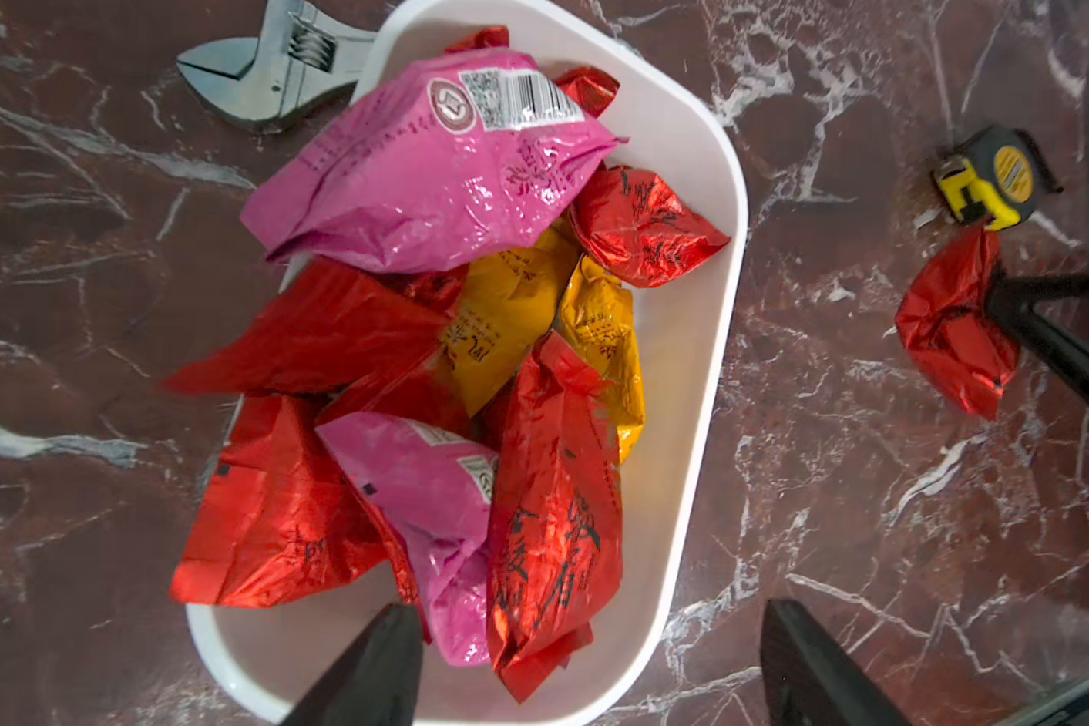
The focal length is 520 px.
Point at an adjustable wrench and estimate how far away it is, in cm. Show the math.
Pixel: (275, 70)
Edges: (215, 110), (333, 18)
Size in pixels = √((333 − 215)² + (110 − 18)²) = 150 px
True size ≈ 5.9 cm
Distance = focal length × true size / size in pixels = 520 × 5.9 / 150 = 20.5 cm
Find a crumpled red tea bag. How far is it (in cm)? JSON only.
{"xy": [949, 325], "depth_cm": 23.3}
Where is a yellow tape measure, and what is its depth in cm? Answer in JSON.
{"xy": [993, 177], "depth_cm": 37.9}
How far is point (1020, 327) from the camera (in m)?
0.218
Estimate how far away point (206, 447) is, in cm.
20.0
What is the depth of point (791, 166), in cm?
33.9
